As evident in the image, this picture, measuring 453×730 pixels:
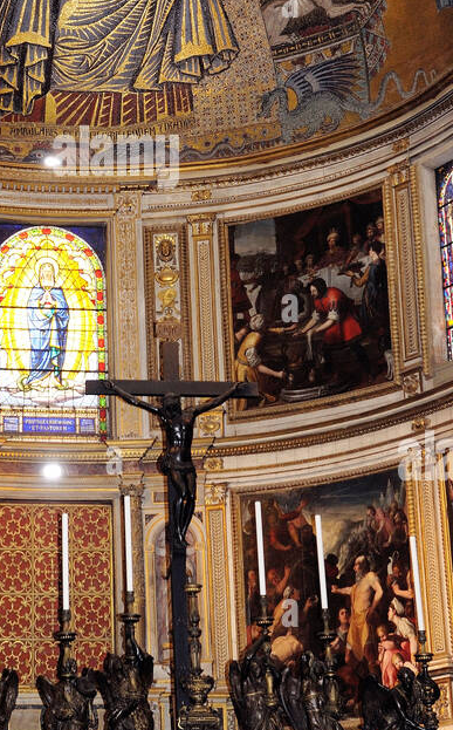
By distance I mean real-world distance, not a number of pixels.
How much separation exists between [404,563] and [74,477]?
4.93 meters

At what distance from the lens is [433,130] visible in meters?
25.3

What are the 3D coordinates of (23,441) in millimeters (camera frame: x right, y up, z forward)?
(-2856, -1074, 26147)

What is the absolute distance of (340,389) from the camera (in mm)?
25848

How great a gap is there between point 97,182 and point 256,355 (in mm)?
3631

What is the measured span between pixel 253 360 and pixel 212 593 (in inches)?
132

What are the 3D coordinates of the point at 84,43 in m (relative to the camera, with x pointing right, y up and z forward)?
(-2.12, 4.82, 27.54)

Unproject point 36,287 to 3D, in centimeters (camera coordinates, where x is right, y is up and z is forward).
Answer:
(-281, 114, 2738)

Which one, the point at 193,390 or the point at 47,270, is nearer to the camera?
the point at 193,390

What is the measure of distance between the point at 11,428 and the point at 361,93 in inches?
275

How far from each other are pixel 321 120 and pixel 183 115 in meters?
2.17

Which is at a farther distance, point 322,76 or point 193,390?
point 322,76

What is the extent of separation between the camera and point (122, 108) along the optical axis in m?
27.8

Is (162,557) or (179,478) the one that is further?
(162,557)

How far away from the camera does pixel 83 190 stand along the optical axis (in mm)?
27597

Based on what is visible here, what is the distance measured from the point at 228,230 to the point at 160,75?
2.62 m

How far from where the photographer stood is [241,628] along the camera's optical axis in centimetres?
2577

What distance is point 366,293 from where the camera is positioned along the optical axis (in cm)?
2600

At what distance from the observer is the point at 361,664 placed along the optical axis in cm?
2456

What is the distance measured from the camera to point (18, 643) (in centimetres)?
2556

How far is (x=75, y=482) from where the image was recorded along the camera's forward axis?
26332mm
